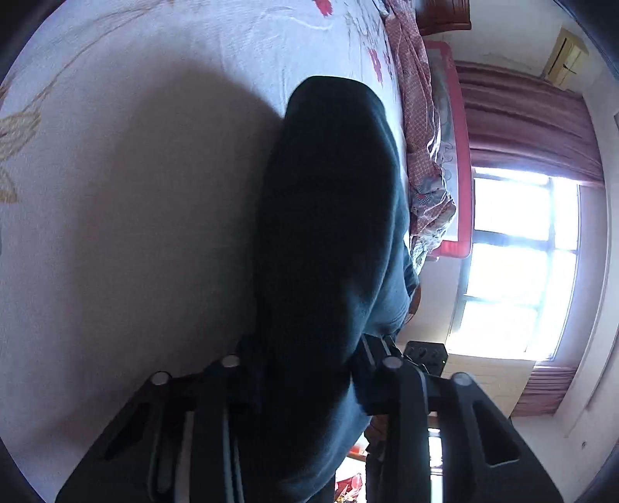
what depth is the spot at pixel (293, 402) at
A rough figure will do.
8 cm
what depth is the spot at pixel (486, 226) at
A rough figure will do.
179 cm
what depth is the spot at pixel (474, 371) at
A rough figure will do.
180 cm
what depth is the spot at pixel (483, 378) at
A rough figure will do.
174 cm
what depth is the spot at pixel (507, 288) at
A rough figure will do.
172 cm
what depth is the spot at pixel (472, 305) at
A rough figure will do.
192 cm
